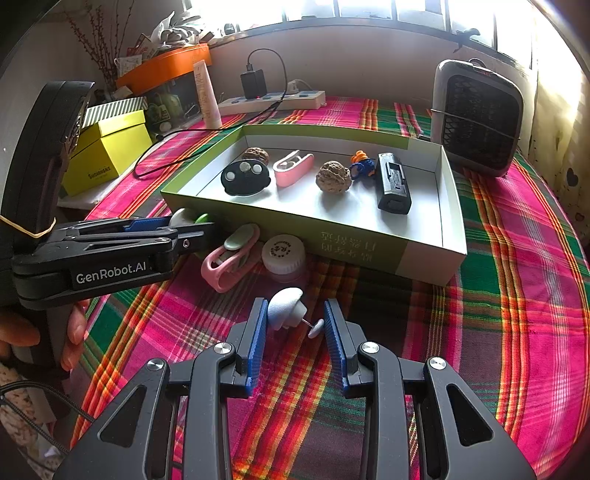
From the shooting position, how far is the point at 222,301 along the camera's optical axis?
0.143m

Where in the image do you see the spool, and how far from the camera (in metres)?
[188,218], 0.171 metres

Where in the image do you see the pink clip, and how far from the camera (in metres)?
[231, 259], 0.137 metres

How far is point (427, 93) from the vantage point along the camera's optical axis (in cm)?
38.3

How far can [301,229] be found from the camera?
0.458 ft

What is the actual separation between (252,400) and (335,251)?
101 millimetres

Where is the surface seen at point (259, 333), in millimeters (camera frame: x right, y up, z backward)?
(-14, -37, -92)

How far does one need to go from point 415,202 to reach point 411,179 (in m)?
0.037

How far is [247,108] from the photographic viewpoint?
0.419m

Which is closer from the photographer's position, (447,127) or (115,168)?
(447,127)

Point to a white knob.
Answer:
(286, 308)

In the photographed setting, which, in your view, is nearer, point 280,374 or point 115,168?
point 280,374

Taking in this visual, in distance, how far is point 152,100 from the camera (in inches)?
16.72

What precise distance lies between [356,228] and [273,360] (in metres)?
0.086

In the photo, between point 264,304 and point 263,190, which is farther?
point 263,190

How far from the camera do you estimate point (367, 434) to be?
0.044 meters

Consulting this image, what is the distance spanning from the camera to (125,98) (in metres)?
0.390

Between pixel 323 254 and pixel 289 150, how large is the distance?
0.543 feet

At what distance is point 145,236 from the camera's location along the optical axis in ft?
0.328

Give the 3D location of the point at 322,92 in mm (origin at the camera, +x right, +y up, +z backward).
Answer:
(60, 318, -386)
